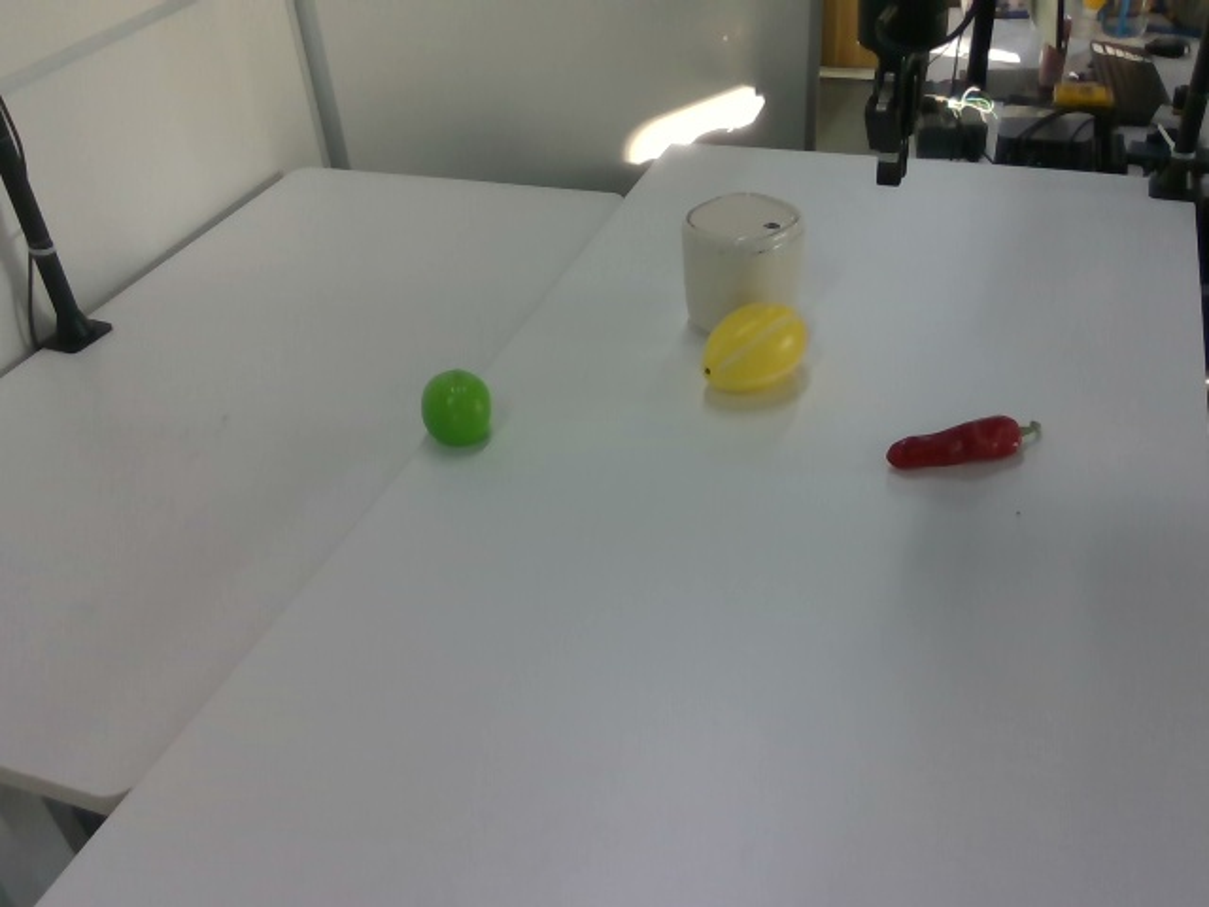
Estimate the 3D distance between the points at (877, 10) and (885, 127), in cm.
9.5
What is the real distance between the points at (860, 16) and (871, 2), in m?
0.021
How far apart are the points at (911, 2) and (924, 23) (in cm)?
2.2
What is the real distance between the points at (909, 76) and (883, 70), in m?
0.029
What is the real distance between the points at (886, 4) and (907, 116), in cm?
10.2
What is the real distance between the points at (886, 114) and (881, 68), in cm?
4.0
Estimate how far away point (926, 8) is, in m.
0.930
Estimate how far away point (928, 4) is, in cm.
92.8
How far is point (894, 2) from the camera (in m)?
0.953
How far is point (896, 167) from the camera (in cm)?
103.9
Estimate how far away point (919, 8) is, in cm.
92.8
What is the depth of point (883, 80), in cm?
97.0
